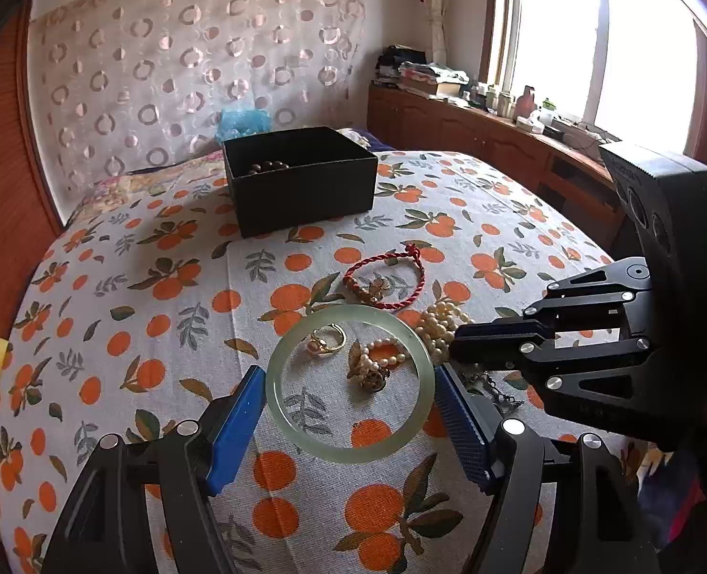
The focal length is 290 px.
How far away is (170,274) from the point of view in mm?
202

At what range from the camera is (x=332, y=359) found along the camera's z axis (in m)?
0.163

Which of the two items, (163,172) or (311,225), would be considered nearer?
(311,225)

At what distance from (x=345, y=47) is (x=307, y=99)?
0.500m

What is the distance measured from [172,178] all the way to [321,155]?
1.049 m

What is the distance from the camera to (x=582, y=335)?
18.6 cm

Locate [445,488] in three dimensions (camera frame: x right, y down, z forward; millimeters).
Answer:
(45, 97, 112)

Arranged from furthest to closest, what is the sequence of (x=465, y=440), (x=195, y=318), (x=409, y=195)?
(x=409, y=195), (x=195, y=318), (x=465, y=440)

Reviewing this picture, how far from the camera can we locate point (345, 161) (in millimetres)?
231

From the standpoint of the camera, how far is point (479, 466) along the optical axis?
6.5 centimetres

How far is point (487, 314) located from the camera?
0.195 meters

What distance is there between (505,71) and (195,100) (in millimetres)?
2087

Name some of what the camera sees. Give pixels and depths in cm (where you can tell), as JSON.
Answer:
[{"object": "orange-patterned cloth", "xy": [161, 303], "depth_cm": 18.0}, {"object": "wooden cabinet", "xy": [471, 127], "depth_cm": 131.1}, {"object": "black open box", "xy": [298, 179], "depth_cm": 22.3}, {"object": "gold ring", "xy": [327, 339]}, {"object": "pale green jade bangle", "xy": [303, 438]}, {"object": "red cord bracelet", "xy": [389, 279]}]

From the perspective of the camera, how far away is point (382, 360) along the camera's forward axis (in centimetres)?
16.1

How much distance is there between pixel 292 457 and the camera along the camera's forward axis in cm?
12.1

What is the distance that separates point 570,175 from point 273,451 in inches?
54.56

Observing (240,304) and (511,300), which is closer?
(240,304)

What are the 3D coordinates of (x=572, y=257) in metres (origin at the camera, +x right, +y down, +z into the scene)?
(0.248, -0.035, 0.264)
